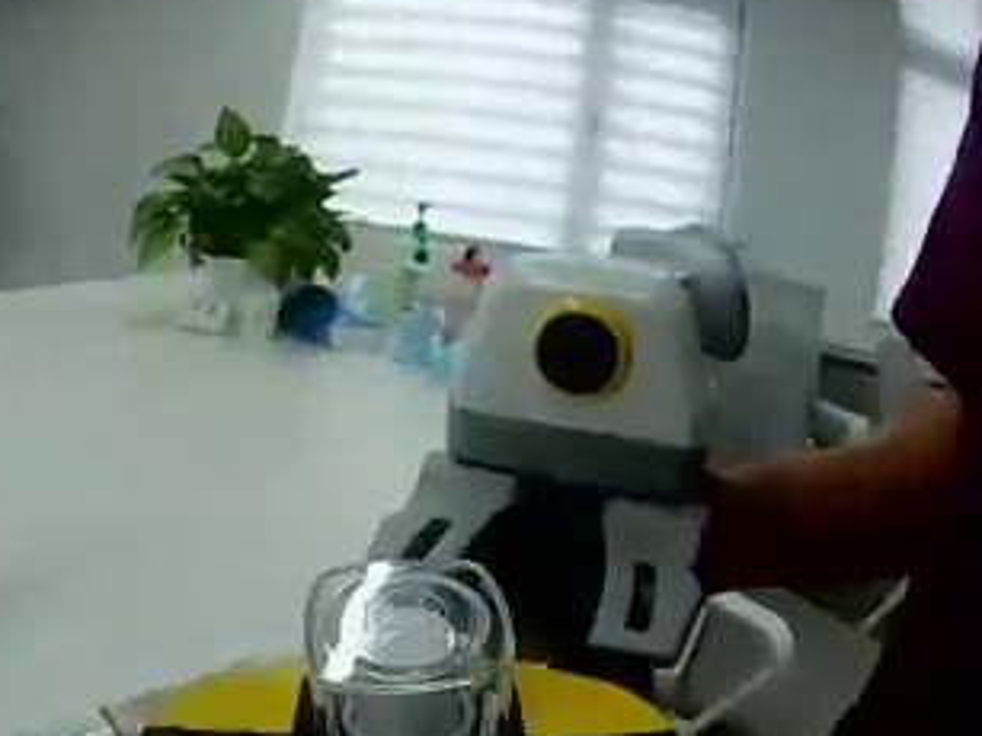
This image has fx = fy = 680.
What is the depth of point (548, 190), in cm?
239.0
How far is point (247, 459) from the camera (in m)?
0.597
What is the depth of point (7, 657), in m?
0.279
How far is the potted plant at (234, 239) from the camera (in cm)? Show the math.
Real size: about 29.5 cm
Endpoints: (204, 298), (285, 145)
Size in pixels = sqrt((285 - 204)^2 + (298 - 145)^2) = 173 px
Depth = focal length * real size / size in pixels = 680 * 29.5 / 173 = 116.0 cm
